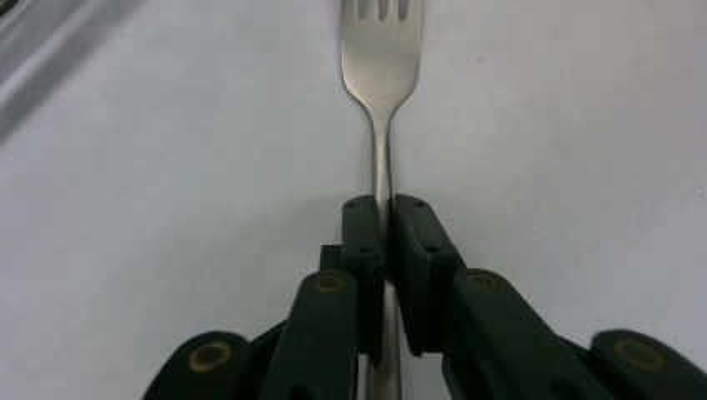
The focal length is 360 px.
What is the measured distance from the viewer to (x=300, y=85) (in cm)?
10.8

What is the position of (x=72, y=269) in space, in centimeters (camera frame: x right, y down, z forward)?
(-8.4, 2.0, 10.7)

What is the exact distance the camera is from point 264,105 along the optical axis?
0.108 metres

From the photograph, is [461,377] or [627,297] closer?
[461,377]

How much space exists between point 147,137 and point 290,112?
0.142 ft

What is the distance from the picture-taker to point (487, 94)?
11.0cm

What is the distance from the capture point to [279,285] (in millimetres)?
110

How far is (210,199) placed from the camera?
0.108 metres

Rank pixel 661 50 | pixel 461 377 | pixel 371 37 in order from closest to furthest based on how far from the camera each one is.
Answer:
pixel 461 377
pixel 371 37
pixel 661 50

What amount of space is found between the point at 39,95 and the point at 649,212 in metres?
0.189

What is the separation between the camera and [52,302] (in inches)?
4.22

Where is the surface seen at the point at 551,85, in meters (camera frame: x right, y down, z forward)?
(0.061, -0.036, 0.111)

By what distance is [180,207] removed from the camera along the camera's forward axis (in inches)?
4.25

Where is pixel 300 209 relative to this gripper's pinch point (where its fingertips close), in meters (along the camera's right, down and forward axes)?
(-0.025, -0.005, -0.004)

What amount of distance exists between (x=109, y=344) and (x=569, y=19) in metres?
0.172

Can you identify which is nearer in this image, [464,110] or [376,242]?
[376,242]

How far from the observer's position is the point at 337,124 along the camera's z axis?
10.9 centimetres

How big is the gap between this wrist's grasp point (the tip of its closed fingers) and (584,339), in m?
0.073

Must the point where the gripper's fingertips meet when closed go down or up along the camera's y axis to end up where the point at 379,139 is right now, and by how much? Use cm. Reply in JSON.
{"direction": "up", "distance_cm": 2.6}

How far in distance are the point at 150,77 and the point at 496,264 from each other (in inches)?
4.67

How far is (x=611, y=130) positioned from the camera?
112 millimetres

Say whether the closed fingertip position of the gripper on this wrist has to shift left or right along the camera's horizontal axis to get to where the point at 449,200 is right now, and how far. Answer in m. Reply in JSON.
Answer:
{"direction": "right", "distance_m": 0.020}

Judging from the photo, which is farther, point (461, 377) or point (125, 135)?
point (125, 135)

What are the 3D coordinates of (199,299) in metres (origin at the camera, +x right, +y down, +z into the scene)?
(-0.047, 0.030, 0.109)

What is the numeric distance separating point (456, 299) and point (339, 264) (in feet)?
0.089

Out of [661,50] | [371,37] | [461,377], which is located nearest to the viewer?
[461,377]

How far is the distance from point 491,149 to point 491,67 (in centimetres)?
2.5
